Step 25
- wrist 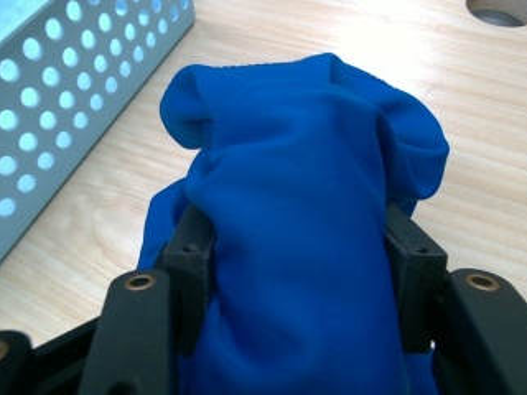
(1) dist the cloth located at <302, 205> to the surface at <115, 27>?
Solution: 19 centimeters.
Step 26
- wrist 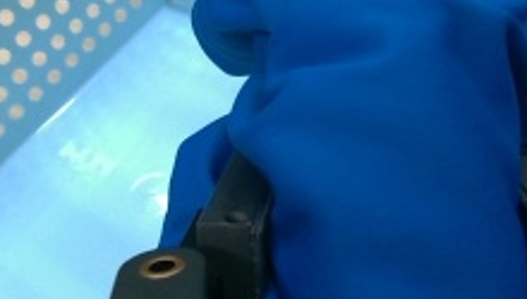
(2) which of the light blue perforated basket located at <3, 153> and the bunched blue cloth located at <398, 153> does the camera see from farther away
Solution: The light blue perforated basket.
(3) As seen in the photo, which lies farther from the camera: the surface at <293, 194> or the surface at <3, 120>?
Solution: The surface at <3, 120>.
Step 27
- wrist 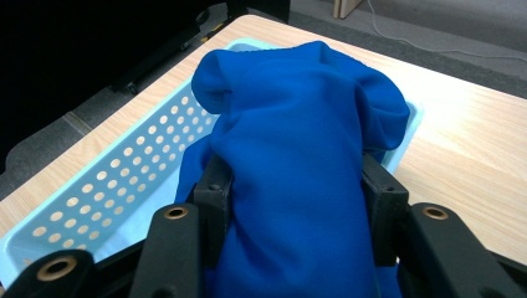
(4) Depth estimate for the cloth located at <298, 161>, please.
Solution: 7 centimeters.
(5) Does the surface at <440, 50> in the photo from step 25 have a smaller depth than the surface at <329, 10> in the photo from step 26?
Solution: No.
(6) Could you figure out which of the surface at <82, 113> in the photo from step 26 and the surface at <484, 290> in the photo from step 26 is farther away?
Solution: The surface at <82, 113> in the photo from step 26.
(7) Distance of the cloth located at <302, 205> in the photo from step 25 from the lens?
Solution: 7 centimeters.
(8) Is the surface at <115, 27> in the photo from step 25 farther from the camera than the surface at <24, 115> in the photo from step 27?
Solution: No.
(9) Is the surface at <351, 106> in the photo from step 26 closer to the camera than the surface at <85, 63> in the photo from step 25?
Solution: Yes.
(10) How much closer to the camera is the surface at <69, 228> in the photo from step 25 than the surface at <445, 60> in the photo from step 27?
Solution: 115 centimeters.
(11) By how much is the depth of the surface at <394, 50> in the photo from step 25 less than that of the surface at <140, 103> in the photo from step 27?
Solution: 14 centimeters.
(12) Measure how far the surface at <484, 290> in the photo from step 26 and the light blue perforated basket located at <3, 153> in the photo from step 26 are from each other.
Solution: 32 centimeters.
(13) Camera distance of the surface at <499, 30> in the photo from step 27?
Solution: 140 centimeters.
